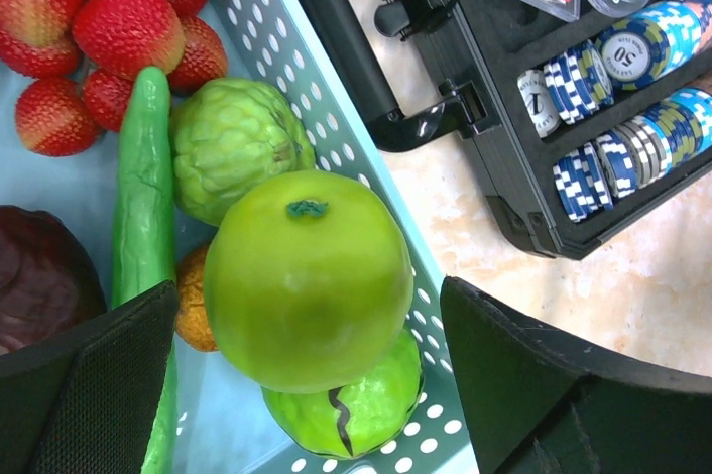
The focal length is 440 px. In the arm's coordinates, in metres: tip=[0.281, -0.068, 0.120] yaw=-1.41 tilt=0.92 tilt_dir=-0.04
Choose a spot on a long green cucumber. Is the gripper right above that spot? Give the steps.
Long green cucumber: at (145, 259)
Where the gripper would land: (311, 288)
Gap right in the picture ~ -0.058 m
Gap up in the picture ~ 0.008 m
Picture right, in the arm's axes = (cos(yaw), sin(yaw)) = (cos(-1.41), sin(-1.41)) = (0.160, -0.987)
Picture up, in the arm's axes = (-sin(yaw), cos(yaw)) = (0.987, 0.160)
Move = gap right * picture right + gap up * picture up = -0.058 * (0.160, -0.987) + 0.008 * (0.987, 0.160) = (-0.001, 0.059) m
Target = tip + move = (0.281, -0.068) + (-0.001, 0.059) = (0.280, -0.009) m
Distance to move = sqrt((-0.001)**2 + 0.059**2) = 0.059 m
Lined up (within 0.02 m)? 0.059 >= 0.02, so no
